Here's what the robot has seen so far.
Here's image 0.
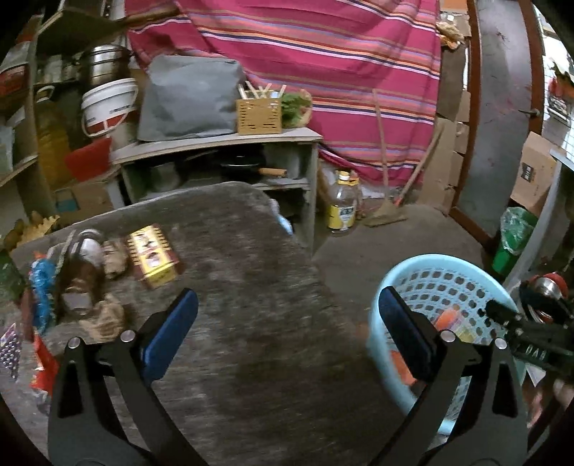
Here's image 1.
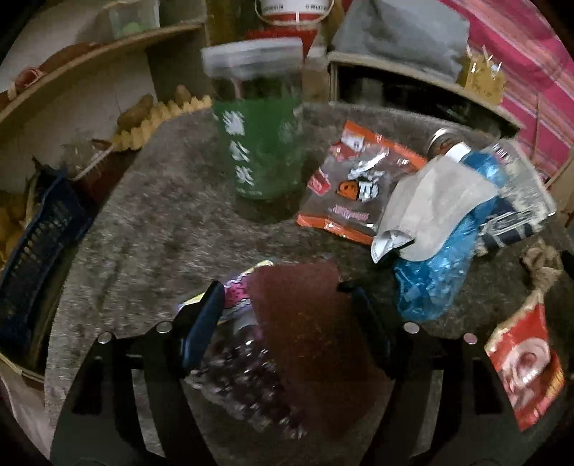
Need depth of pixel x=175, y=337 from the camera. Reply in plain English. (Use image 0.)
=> 3.1 inches, roughly.
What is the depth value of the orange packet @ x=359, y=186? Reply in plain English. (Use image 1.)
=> 6.1 inches.
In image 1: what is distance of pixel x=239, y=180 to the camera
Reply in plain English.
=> That's 5.7 inches.
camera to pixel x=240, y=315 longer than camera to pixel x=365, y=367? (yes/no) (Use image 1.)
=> yes
